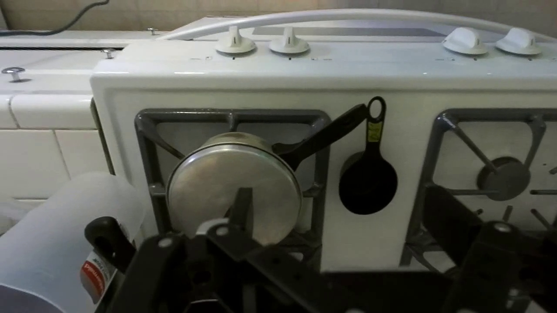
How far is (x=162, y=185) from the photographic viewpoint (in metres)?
0.46

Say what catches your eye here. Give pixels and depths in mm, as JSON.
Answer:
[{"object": "small black pan", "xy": [368, 184], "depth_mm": 426}]

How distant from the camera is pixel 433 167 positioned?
1.496ft

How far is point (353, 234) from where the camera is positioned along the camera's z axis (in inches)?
20.06

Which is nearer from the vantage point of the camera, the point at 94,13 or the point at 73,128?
the point at 73,128

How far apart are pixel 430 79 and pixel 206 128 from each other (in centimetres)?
29.1

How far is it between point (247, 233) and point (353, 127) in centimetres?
23.7

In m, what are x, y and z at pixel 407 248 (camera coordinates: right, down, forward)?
(0.207, 0.148, 0.523)

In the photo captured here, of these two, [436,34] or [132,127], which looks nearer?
[132,127]

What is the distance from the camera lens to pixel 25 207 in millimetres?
455

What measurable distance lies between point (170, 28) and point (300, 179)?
3.386 ft

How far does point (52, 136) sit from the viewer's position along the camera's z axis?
421mm

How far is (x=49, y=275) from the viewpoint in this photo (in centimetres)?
30.6

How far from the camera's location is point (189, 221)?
0.38 metres

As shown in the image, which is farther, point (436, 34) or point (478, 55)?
point (436, 34)

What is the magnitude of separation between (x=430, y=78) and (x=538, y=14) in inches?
47.82

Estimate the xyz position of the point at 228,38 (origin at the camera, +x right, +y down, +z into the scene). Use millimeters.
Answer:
(-72, -164, 434)

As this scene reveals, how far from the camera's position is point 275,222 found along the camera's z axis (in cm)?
38.0
